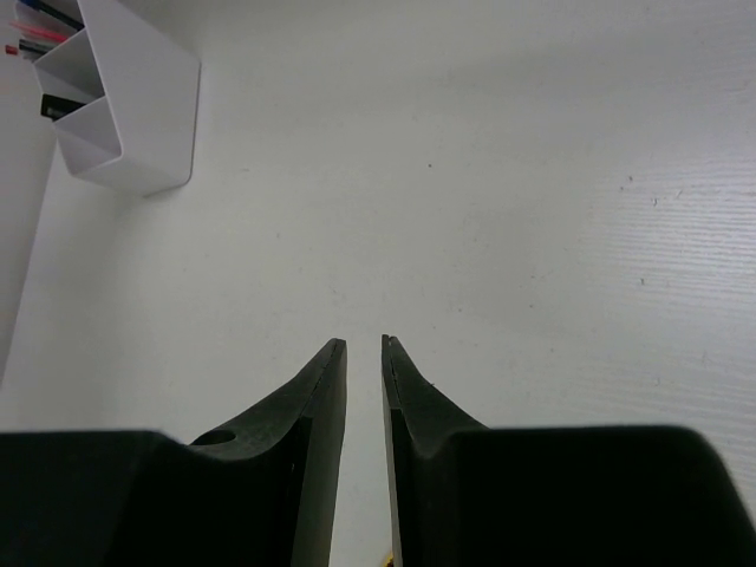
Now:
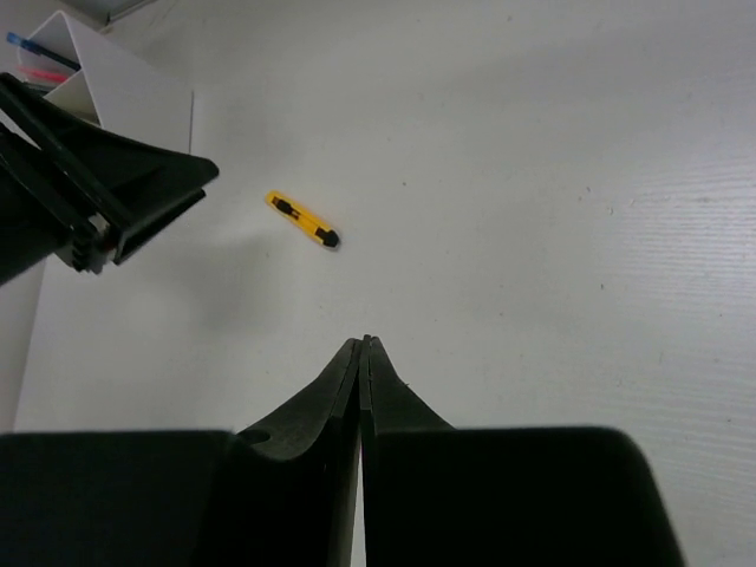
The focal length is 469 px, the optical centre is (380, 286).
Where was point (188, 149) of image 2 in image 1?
[194, 125]
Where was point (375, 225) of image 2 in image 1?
[395, 208]
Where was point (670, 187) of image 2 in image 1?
[720, 179]
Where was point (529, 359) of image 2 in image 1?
[560, 355]
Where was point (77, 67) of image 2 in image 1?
[79, 27]
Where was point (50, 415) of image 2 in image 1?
[35, 396]
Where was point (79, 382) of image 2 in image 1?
[68, 362]
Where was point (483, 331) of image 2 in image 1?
[511, 323]
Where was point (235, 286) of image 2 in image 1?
[241, 268]
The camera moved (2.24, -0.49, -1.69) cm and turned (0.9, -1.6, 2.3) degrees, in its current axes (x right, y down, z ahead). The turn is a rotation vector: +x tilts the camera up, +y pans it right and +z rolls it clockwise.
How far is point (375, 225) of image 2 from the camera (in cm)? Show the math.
Match in image 1: (395, 208)
Lens distortion: small
Corrected for the turn = (395, 208) rotated by (-0.9, 1.6, -2.3) degrees = (405, 215)
Disparity in x = 405 - 375 = 30 px
Pixels from centre = 405 - 380 = 25 px
Depth = (focal length × move right - pixels from centre × move ahead) / disparity = (469 × 2.24 - 25 × (-1.69)) / 30 = (1050.56 - (-42.25)) / 30 = 1092.81 / 30 = 36.4 cm
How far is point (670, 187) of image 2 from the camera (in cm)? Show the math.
Match in image 1: (720, 179)
Lens distortion: small
Corrected for the turn = (720, 179) rotated by (-0.9, 1.6, -2.3) degrees = (735, 171)
Disparity in x = 735 - 670 = 65 px
Pixels from centre = 735 - 380 = 355 px
Depth = (focal length × move right - pixels from centre × move ahead) / disparity = (469 × 2.24 - 355 × (-1.69)) / 65 = (1050.56 - (-599.95)) / 65 = 1650.51 / 65 = 25.4 cm
